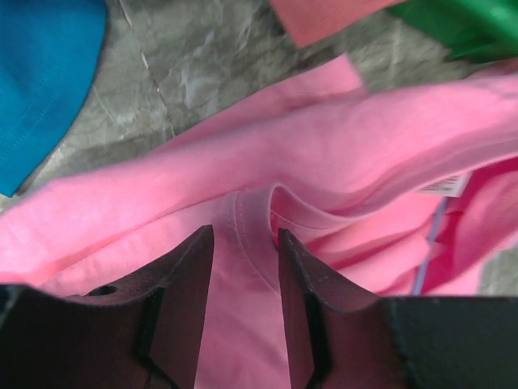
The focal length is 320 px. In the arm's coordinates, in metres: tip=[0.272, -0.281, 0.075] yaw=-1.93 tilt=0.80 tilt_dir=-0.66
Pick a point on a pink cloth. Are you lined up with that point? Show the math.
Pink cloth: at (316, 157)
Where the gripper would land if it went straight down: (243, 232)
Error right in the image ≈ 0.045 m
Error up in the image ≈ 0.036 m
Image right, in the arm's axes = (cos(yaw), sin(yaw)) = (cos(-1.93), sin(-1.93)) = (-0.352, -0.936)
Image up, in the arm's axes = (-sin(yaw), cos(yaw)) = (0.936, -0.352)
Move = error right * image right + error up * image up = 0.045 * (-0.352, -0.936) + 0.036 * (0.936, -0.352) = (0.018, -0.055) m
Goal = tip + move = (0.272, -0.281) + (0.018, -0.055) = (0.290, -0.336) m
Distance to move = sqrt(0.018^2 + (-0.055)^2) = 0.058 m
Lined up (within 0.02 m)? 0.058 >= 0.02, so no
